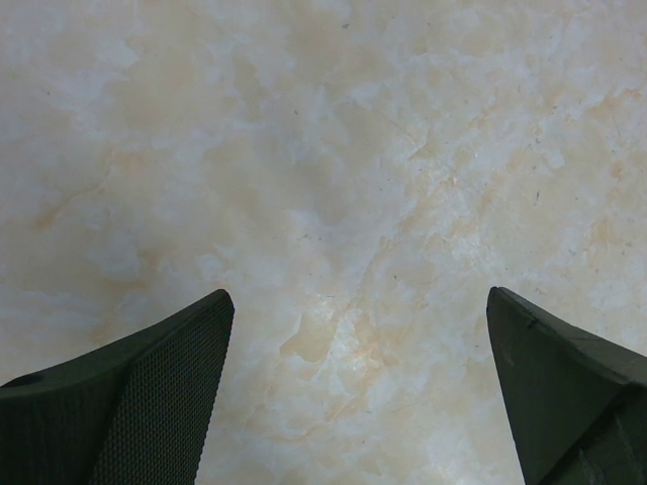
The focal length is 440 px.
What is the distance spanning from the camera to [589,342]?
0.09 m

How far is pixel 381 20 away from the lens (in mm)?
279

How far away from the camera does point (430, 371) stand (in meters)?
0.30

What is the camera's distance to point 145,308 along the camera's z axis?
269 millimetres

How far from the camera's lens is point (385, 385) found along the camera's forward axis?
0.974 ft

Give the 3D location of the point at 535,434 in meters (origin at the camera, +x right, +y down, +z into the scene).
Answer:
(0.052, 0.048, 0.103)

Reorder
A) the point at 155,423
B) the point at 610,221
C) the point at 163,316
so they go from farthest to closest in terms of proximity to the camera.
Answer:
the point at 610,221 → the point at 163,316 → the point at 155,423

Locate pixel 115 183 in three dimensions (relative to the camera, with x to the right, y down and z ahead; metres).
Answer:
(-0.119, -0.034, 0.262)

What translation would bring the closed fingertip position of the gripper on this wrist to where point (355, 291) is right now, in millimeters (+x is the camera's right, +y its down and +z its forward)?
(9, 13, 140)

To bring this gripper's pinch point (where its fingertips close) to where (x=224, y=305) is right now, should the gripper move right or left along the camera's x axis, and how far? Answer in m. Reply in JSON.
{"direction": "left", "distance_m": 0.044}

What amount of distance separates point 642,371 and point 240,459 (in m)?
0.27

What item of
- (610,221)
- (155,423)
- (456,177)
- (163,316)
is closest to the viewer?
(155,423)

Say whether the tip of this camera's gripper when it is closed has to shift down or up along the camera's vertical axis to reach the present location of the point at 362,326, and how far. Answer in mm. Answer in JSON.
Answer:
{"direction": "down", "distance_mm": 37}

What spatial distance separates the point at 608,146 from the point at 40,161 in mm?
377

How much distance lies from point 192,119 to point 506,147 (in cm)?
21.0

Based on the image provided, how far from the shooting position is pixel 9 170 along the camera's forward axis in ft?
0.83

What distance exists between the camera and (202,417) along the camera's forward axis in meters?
0.12

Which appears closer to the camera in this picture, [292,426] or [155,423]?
[155,423]

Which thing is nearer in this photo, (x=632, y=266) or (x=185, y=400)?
(x=185, y=400)

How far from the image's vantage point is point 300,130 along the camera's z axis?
0.28 metres

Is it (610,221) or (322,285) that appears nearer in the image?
(322,285)

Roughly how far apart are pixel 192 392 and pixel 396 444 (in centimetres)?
22.9

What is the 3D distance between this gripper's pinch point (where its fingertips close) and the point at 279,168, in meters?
0.15

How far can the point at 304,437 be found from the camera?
290mm

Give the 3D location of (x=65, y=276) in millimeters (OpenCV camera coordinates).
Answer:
(-147, 19, 262)

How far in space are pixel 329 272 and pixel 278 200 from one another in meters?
0.06
